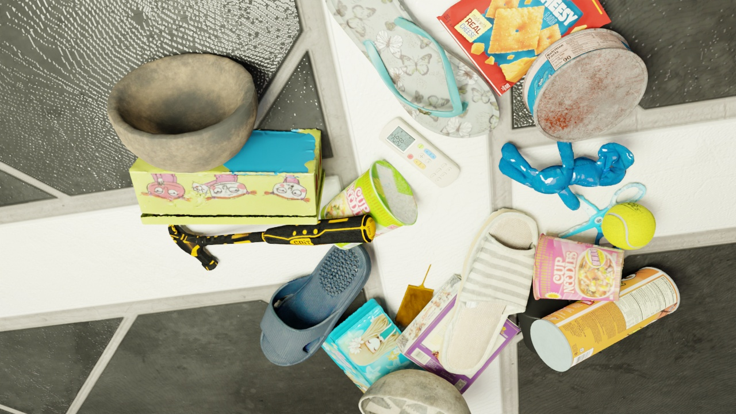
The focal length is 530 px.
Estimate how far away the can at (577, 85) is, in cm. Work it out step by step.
Edge pixels: (536, 125), (639, 56)
True span across the line of sight ~ 14.6 cm
Apparent span = sqrt((639 - 536)**2 + (125 - 56)**2) = 124 px
Distance from the camera = focal length * true span / apparent span = 530 * 14.6 / 124 = 62.4 cm
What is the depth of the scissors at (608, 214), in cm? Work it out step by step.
Edge pixels: (559, 235), (653, 235)
True span across the line of sight ~ 13.6 cm
Apparent span = 653 - 559 = 94 px
Distance from the camera = focal length * true span / apparent span = 530 * 13.6 / 94 = 76.7 cm
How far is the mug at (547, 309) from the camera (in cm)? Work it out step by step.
Edge pixels: (571, 300), (532, 352)
True span across the line of sight ~ 10.1 cm
Apparent span = sqrt((571 - 532)**2 + (352 - 300)**2) = 65 px
Distance from the camera = focal length * true span / apparent span = 530 * 10.1 / 65 = 82.4 cm
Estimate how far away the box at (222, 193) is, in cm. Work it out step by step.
Edge pixels: (129, 173), (324, 175)
True span across the line of sight ~ 24.8 cm
Apparent span = sqrt((324 - 129)**2 + (175 - 173)**2) = 195 px
Distance from the camera = focal length * true span / apparent span = 530 * 24.8 / 195 = 67.4 cm
